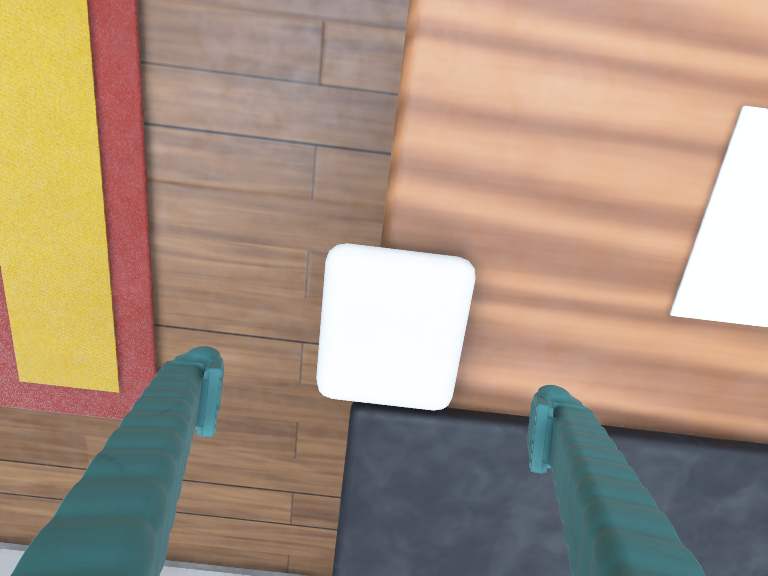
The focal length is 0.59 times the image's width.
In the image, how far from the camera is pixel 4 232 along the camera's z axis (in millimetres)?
1152

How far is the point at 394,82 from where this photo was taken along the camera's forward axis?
1.044 m

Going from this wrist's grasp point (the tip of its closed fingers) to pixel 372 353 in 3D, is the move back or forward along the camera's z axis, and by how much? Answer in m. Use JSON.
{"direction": "forward", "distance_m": 0.112}

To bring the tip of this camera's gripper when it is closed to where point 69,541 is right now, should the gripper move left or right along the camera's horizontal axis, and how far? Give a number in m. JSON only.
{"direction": "left", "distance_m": 0.055}

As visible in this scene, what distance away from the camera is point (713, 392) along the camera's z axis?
450 mm

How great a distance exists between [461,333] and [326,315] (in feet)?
0.389

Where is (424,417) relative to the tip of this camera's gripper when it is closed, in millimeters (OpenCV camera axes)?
(43, 50, 144)

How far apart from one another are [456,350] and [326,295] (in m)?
0.124

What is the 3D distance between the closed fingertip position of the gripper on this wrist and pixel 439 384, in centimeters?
13.3

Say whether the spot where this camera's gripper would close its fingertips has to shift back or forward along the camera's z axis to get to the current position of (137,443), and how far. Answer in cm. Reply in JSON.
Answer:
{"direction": "back", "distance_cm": 15.4}

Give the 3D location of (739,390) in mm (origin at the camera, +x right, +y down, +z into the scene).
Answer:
(345, 100, 449)

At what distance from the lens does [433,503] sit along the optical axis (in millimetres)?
468

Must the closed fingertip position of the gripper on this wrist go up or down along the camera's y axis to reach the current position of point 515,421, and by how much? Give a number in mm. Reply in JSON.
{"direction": "down", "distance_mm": 56}

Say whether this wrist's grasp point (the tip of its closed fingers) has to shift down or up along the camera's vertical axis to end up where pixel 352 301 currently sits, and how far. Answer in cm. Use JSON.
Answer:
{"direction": "up", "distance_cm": 6.2}

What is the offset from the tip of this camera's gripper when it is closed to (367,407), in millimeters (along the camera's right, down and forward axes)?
(-11, 41, 145)

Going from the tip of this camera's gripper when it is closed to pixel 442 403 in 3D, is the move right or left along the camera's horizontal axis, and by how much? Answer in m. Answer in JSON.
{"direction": "right", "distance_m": 0.058}

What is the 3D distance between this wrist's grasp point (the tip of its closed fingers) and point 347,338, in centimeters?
11.4

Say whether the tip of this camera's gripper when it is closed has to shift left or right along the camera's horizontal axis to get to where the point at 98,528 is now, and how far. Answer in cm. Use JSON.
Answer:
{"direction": "left", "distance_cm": 5.2}

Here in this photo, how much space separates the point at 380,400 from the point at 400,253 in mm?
138

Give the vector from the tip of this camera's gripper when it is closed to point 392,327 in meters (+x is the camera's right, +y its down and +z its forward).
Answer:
(0.012, -0.039, 0.103)
